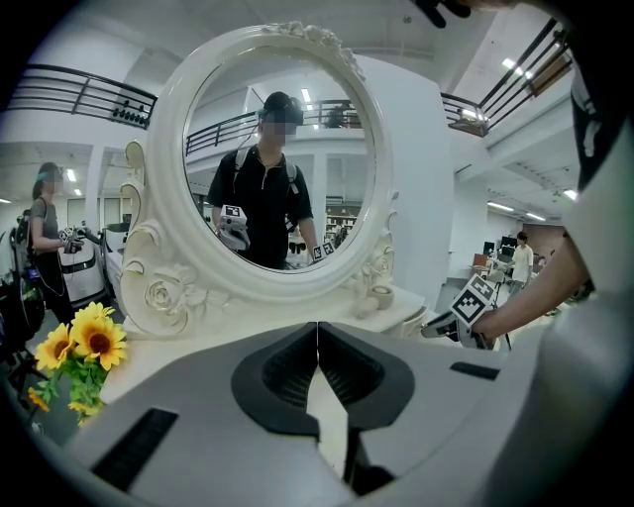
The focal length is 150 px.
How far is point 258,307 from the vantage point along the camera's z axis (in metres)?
0.261

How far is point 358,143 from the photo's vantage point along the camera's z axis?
91.69 inches

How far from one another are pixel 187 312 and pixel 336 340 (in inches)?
9.94

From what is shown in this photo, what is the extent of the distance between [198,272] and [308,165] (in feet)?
9.320

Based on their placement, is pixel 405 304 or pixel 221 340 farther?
pixel 405 304

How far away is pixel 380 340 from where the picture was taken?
0.251ft

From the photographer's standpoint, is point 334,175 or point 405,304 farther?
point 334,175

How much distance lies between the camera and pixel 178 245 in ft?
0.548

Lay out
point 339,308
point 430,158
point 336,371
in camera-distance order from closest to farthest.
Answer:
1. point 336,371
2. point 339,308
3. point 430,158

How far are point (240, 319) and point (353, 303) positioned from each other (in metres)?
0.256

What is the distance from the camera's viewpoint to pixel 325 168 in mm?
2510

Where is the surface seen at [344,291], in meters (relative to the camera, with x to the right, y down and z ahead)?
(0.072, 0.104, 0.375)

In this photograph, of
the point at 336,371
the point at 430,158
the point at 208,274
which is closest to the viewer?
the point at 336,371

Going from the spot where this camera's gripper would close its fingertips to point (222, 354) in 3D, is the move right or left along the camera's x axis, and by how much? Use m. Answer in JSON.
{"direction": "left", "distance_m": 0.057}

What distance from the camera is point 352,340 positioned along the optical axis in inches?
3.07

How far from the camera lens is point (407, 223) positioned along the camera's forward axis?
644 millimetres

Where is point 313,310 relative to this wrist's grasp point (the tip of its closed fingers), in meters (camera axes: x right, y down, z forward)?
(-0.014, 0.081, 0.214)

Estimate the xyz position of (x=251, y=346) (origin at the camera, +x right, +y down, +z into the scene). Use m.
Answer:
(-0.036, 0.053, 0.072)

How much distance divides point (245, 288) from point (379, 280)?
1.235 ft

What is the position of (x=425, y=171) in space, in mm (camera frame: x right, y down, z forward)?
(534, -390, 584)

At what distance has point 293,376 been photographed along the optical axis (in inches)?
2.92

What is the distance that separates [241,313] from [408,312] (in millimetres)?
392

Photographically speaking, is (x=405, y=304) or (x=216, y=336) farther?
(x=405, y=304)

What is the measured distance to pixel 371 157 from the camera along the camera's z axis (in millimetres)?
385

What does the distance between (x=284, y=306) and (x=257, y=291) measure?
71 mm

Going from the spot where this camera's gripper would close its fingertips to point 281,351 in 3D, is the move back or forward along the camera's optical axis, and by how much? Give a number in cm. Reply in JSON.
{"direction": "back", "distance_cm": 4.2}

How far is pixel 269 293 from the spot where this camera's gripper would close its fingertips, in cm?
17.2
